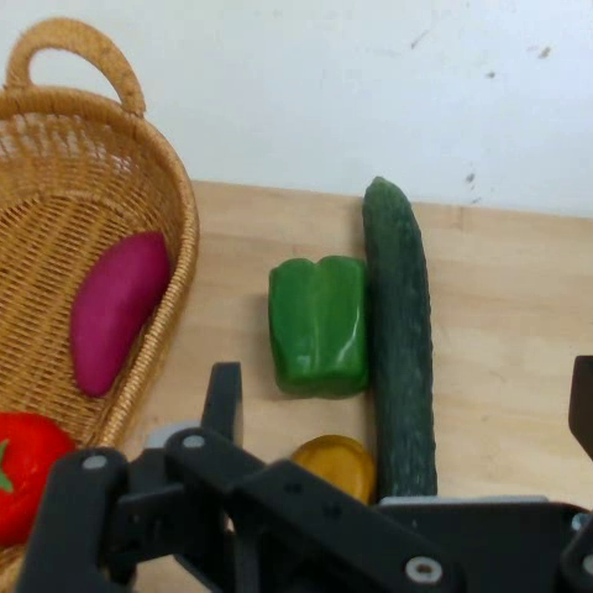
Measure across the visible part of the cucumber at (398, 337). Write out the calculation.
Actual size: about 3.7 cm
Opposite edges: (369, 338), (430, 336)
Apparent size = sqrt((430 - 369)^2 + (338 - 336)^2) = 61 px
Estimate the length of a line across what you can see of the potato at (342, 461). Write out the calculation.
Actual size: about 4.4 cm
Opposite edges: (307, 441), (375, 480)
Apparent size = sqrt((375 - 307)^2 + (480 - 441)^2) = 78 px
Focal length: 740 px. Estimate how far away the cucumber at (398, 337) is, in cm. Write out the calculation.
Distance from the camera = focal length * actual size / apparent size = 740 * 3.7 / 61 = 44.9 cm
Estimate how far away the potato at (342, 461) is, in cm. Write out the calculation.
Distance from the camera = focal length * actual size / apparent size = 740 * 4.4 / 78 = 41.7 cm
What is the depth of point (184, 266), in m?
0.45
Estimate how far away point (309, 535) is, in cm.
10.2
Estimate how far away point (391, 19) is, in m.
0.65
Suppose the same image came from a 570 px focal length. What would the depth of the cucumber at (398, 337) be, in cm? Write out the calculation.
Distance from the camera = focal length * actual size / apparent size = 570 * 3.7 / 61 = 34.6 cm
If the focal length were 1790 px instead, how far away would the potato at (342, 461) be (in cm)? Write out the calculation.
Distance from the camera = focal length * actual size / apparent size = 1790 * 4.4 / 78 = 101.0 cm
